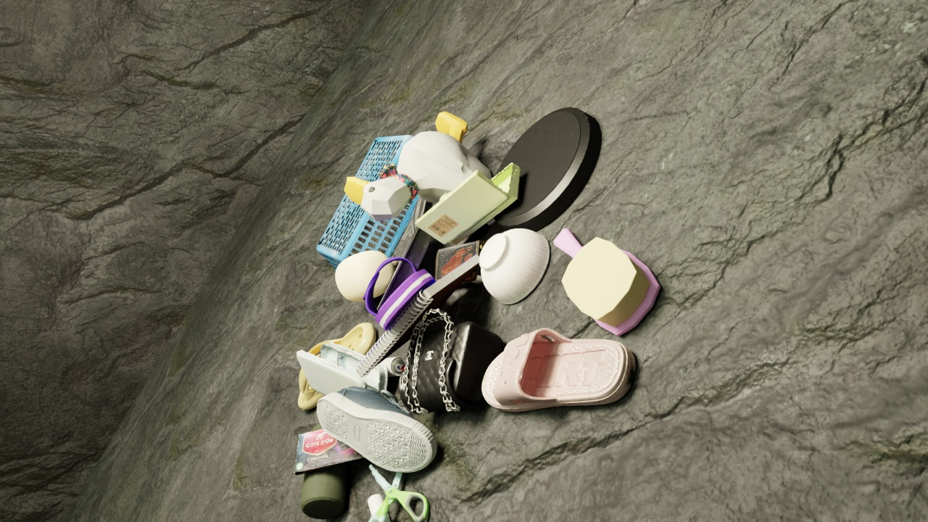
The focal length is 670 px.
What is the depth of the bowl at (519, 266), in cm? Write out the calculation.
Opposite edges: (512, 228), (512, 304)
Actual span: about 11.3 cm
Span in the image = 304 - 228 = 76 px
Distance = focal length * actual span / span in the image = 670 * 11.3 / 76 = 99.6 cm
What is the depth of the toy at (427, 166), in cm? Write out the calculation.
Opposite edges: (344, 191), (466, 131)
Actual span: about 25.0 cm
Span in the image = sqrt((466 - 344)^2 + (191 - 131)^2) = 136 px
Distance = focal length * actual span / span in the image = 670 * 25.0 / 136 = 123.2 cm
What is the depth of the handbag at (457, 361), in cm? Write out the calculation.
Opposite edges: (447, 314), (408, 410)
Actual span: about 14.9 cm
Span in the image = sqrt((447 - 408)^2 + (410 - 314)^2) = 104 px
Distance = focal length * actual span / span in the image = 670 * 14.9 / 104 = 96.0 cm
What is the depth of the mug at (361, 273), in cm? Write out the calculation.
Opposite edges: (334, 273), (393, 273)
Actual span: about 11.9 cm
Span in the image = 393 - 334 = 59 px
Distance = focal length * actual span / span in the image = 670 * 11.9 / 59 = 135.1 cm
